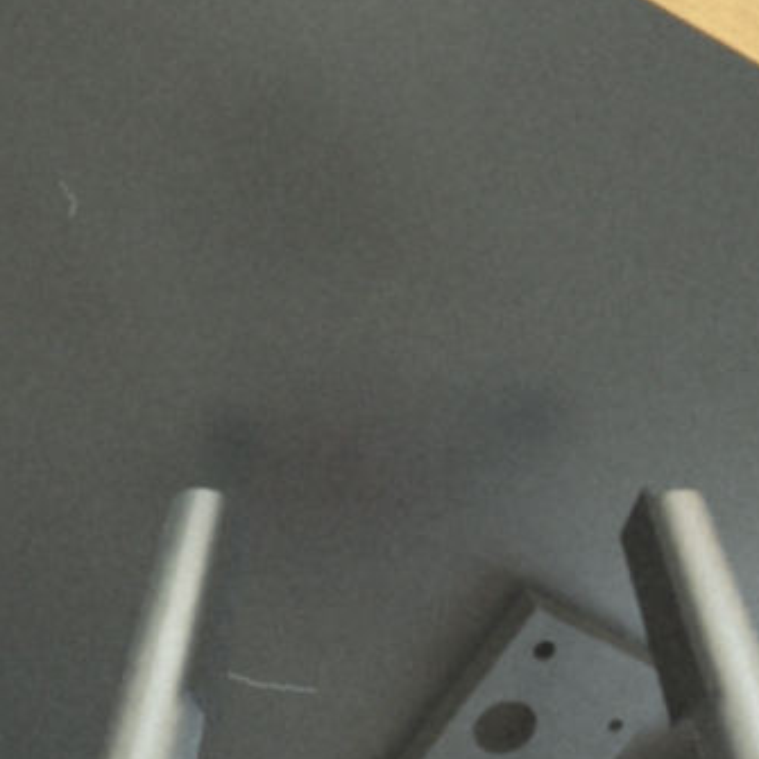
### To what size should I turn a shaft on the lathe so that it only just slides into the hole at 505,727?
0.7 inches

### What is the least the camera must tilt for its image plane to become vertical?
72 degrees

